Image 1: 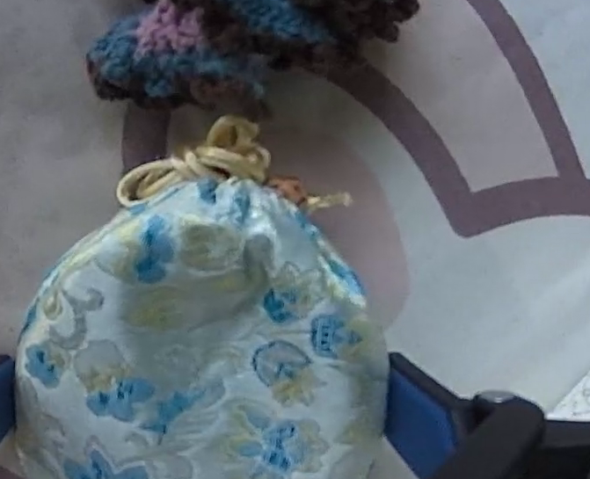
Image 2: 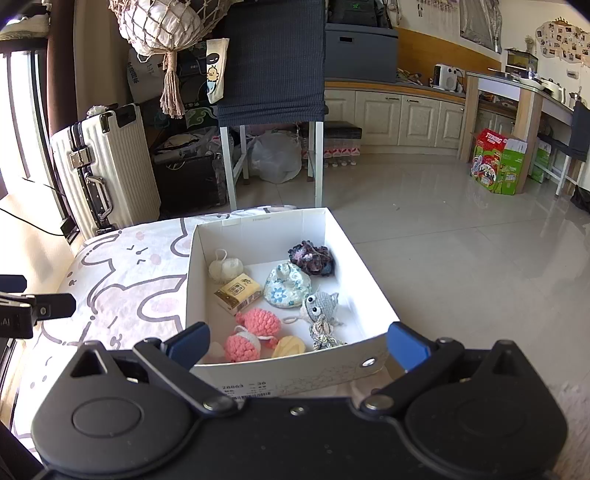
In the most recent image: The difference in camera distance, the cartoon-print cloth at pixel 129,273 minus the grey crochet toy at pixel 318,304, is 13.0 cm.
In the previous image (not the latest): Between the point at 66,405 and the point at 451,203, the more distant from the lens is the point at 451,203.
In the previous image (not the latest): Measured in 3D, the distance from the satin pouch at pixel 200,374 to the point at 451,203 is 9.7 cm.
